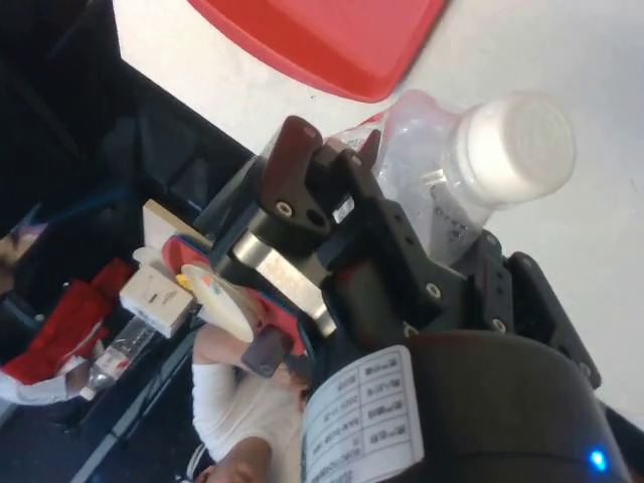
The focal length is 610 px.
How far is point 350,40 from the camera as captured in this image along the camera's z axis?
47.6 centimetres

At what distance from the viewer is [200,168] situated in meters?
1.677

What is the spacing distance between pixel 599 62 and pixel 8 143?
3.821 ft

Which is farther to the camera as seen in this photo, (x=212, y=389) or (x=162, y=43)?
(x=212, y=389)

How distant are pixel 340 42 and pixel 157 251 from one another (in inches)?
44.75

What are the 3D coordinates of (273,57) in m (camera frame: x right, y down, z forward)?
(-0.041, -0.158, 0.499)

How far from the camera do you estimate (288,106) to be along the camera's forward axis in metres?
0.598

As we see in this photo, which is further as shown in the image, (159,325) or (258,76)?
(159,325)

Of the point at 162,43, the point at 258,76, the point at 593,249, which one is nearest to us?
the point at 593,249

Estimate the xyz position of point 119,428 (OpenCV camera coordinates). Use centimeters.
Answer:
(-160.4, 138.2, 483.7)

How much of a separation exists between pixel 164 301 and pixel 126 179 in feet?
2.349

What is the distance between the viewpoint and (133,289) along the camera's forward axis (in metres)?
1.497

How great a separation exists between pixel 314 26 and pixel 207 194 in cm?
132.6

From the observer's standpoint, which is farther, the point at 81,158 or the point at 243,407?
the point at 243,407

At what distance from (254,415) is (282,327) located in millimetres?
559

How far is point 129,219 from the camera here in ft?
6.609

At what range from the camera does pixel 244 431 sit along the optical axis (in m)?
1.811

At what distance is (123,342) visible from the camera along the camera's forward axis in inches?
59.24

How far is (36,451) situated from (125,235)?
369.0cm

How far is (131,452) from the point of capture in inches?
188.16

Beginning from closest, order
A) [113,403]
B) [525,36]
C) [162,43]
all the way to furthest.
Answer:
[525,36] < [162,43] < [113,403]

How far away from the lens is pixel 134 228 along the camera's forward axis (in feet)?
6.571

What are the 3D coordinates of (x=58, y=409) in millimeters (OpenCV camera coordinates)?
(-1955, 1159, 4555)
